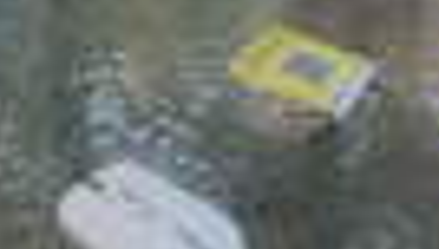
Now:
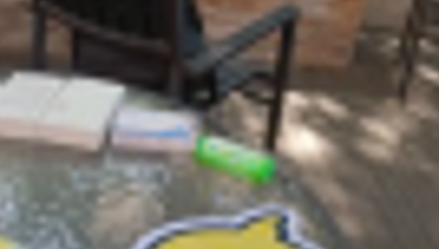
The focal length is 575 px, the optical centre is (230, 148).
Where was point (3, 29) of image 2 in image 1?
out of view
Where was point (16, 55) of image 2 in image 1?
out of view
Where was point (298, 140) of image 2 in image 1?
out of view
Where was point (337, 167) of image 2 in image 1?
out of view
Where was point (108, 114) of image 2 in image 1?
out of view
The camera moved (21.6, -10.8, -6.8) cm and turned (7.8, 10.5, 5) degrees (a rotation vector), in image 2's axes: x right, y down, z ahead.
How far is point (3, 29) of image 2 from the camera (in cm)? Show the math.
In image 1: out of view, so can't triangulate
Depth ≈ 247.7 cm
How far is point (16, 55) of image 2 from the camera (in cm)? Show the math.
In image 1: out of view, so can't triangulate
Depth ≈ 254.4 cm
